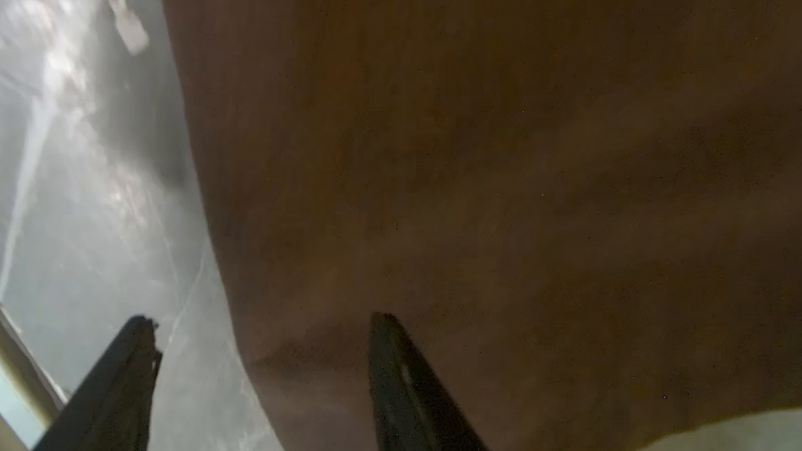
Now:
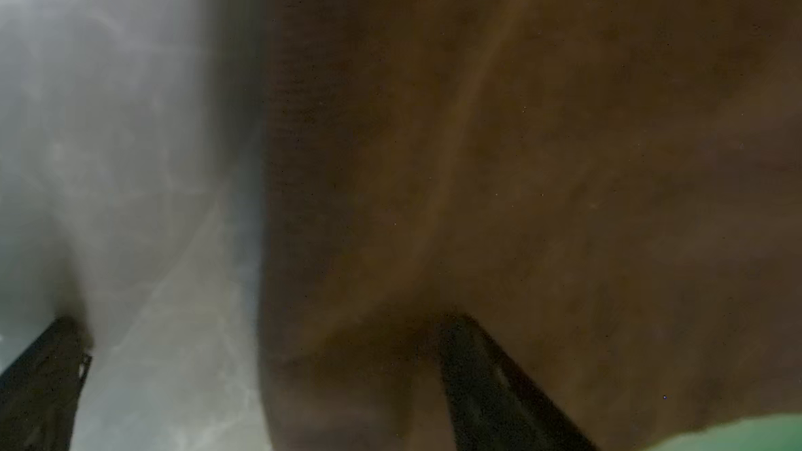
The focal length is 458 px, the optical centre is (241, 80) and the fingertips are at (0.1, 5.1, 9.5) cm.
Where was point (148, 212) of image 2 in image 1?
[159, 264]
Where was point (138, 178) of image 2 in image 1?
[147, 242]
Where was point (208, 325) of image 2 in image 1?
[222, 349]
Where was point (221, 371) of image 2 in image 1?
[240, 387]
